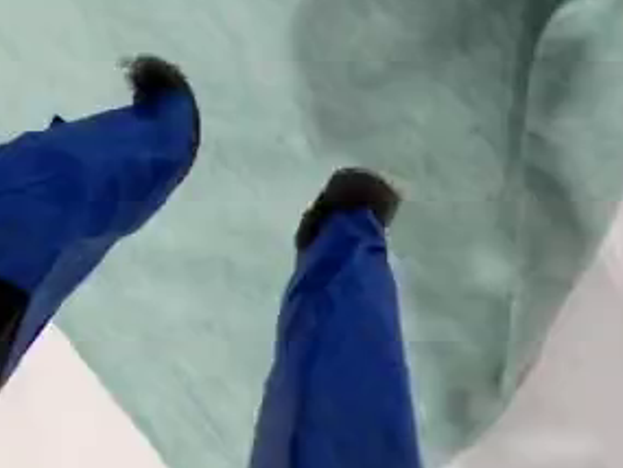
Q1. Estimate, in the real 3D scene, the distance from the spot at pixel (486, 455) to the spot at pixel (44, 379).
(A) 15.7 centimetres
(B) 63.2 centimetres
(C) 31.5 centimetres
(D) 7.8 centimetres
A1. (A) 15.7 centimetres

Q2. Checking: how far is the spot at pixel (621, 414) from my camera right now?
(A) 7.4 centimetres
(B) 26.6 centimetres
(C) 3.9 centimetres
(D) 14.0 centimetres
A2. (B) 26.6 centimetres

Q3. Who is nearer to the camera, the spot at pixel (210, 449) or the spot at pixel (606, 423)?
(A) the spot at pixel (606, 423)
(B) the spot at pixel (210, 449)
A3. (A) the spot at pixel (606, 423)

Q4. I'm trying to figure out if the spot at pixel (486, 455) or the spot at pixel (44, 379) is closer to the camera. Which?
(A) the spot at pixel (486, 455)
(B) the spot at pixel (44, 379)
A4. (A) the spot at pixel (486, 455)

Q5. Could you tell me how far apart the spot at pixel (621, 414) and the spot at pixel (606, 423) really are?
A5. 0.5 centimetres

